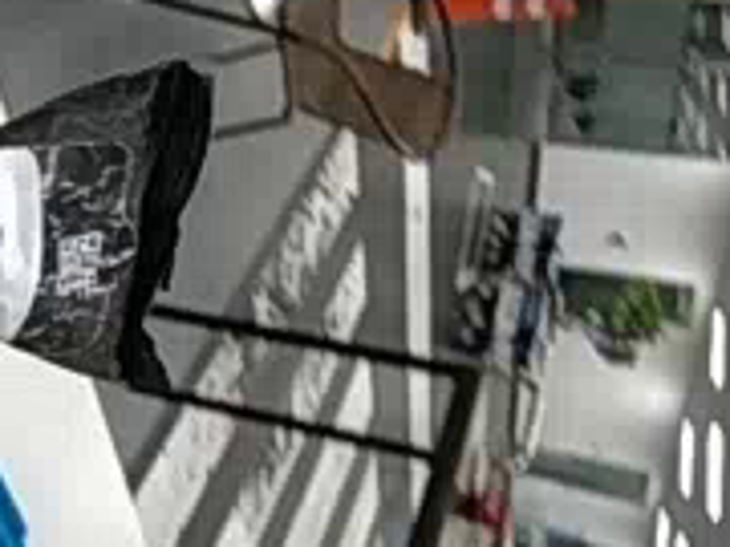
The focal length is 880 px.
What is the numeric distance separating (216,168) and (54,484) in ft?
6.936

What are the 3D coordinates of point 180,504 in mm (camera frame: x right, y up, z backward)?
(-616, -766, -2884)

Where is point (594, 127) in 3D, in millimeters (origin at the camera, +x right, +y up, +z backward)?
(2611, 1731, -10827)

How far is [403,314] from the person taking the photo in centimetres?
590.4

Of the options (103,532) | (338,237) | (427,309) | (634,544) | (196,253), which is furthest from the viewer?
(634,544)

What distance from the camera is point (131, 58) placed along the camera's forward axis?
214.9 centimetres

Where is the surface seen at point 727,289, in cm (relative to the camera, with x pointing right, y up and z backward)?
(375.7, -15.0, -1011.4)

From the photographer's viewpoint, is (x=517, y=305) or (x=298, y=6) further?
(x=517, y=305)

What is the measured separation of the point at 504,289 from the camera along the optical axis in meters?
8.902

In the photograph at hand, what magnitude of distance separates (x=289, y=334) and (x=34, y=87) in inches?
31.65

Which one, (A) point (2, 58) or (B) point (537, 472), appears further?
(B) point (537, 472)

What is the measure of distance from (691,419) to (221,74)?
8377mm

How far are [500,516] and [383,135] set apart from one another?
0.900 m

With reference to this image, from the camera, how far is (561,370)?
1005.9 centimetres

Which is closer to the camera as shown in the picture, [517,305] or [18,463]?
[18,463]

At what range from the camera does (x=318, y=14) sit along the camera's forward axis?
198.4 cm

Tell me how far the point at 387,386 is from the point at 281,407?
2.030 meters

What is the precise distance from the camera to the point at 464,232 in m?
8.017

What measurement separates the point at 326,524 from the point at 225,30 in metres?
2.978

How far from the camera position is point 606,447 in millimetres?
10057

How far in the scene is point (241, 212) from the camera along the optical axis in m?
3.006

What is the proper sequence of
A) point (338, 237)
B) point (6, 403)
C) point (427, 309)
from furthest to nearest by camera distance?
point (427, 309)
point (338, 237)
point (6, 403)

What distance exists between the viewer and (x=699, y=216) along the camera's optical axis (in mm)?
10320
